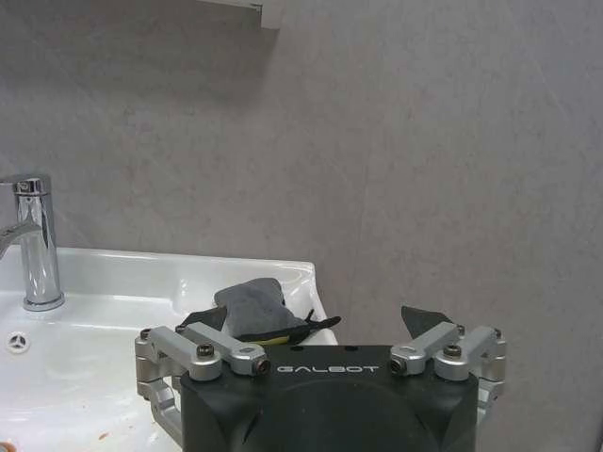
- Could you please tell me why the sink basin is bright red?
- The sink basin is actually white, not red.
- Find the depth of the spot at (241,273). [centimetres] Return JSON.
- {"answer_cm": 59.3}
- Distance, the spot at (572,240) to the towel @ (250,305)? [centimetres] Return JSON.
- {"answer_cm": 62.0}
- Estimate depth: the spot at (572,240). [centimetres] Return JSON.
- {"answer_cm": 68.3}
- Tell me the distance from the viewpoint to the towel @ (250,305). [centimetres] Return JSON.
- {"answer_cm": 49.4}
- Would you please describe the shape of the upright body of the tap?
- Roughly cylindrical
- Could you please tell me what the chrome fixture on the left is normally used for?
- Dispensing water
